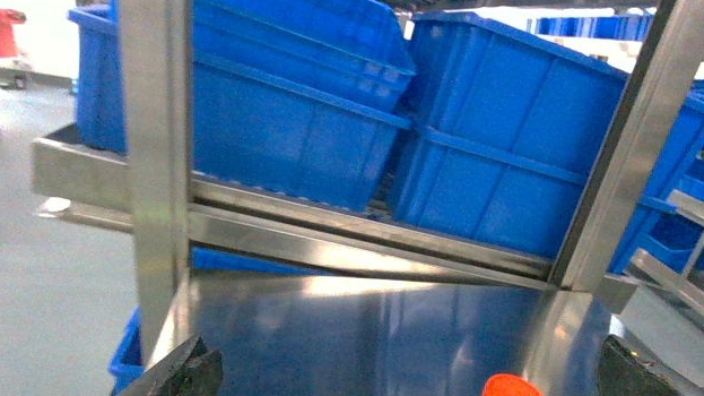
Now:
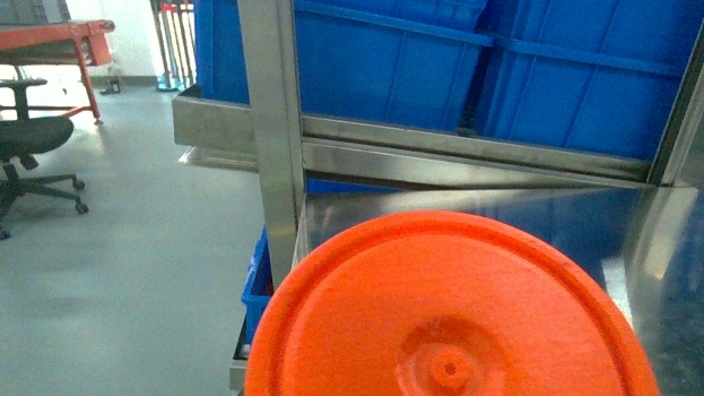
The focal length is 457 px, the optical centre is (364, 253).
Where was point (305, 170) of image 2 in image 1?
[191, 240]
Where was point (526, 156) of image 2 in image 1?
[434, 246]
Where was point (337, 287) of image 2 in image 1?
moved
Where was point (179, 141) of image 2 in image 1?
[40, 191]
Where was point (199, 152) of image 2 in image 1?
[66, 202]
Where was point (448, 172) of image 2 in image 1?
[352, 257]
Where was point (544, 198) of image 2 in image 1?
[449, 296]
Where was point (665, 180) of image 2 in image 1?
[564, 283]
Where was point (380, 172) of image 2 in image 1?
[277, 251]
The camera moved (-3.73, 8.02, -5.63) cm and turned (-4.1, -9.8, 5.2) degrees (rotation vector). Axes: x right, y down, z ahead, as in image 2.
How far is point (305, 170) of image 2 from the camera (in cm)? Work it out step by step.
Match in image 1: (191, 240)
Lens distortion: small
Corrected for the turn = (191, 240) rotated by (4.1, 9.8, -5.2) degrees = (273, 220)
Shift in y = 220 - 170 = 50 px
Pixels from centre = 220 - 253 = -33 px
Depth = (focal length × move down - pixels from centre × move ahead) / shift = (457 × 8.02 - (-33) × (-5.63)) / 50 = (3665.14 - 185.79) / 50 = 3479.35 / 50 = 69.6 cm
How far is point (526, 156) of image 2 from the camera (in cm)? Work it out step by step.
Match in image 1: (434, 246)
Lens distortion: small
Corrected for the turn = (434, 246) rotated by (4.1, 9.8, -5.2) degrees = (515, 202)
Shift in y = 202 - 156 = 46 px
Pixels from centre = 202 - 253 = -51 px
Depth = (focal length × move down - pixels from centre × move ahead) / shift = (457 × 8.02 - (-51) × (-5.63)) / 46 = (3665.14 - 287.13) / 46 = 3378.01 / 46 = 73.4 cm
